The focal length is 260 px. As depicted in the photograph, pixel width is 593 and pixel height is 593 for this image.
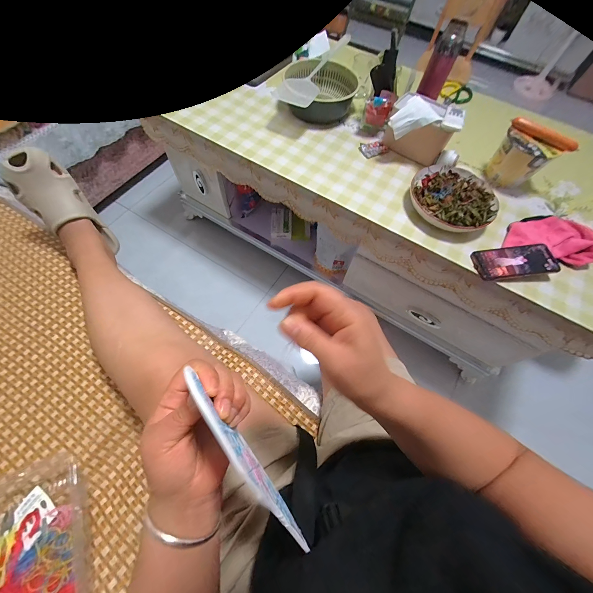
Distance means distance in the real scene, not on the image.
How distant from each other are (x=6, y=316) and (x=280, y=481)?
2.098 ft

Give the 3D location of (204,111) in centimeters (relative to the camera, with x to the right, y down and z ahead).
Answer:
(-28.4, -57.0, 78.6)

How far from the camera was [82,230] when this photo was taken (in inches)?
21.79

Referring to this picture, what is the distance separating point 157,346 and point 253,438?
21.4 centimetres

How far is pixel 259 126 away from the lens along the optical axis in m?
0.774

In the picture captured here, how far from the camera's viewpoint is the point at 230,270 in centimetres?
110.5

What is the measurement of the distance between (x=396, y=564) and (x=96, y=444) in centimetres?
49.4

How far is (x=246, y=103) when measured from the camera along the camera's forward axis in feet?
2.701

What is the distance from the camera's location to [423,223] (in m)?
0.628

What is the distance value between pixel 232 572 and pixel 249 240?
1001 mm

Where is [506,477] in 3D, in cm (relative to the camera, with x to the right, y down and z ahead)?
(19.8, 17.1, 24.1)

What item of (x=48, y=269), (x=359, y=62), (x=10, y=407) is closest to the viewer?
(x=10, y=407)

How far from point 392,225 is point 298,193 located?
26.4 centimetres

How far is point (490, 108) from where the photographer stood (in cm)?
77.7

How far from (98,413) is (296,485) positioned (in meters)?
0.385

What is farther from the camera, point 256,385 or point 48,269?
point 48,269

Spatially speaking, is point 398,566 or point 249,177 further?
point 249,177

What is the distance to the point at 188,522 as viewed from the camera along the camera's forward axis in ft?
0.713

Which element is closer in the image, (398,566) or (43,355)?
(398,566)

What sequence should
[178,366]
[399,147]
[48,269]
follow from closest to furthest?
[178,366] → [48,269] → [399,147]

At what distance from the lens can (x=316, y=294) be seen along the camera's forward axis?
0.211 metres

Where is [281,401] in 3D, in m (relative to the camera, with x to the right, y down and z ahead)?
(-0.030, 0.210, 0.512)

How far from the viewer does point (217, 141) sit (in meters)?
0.726
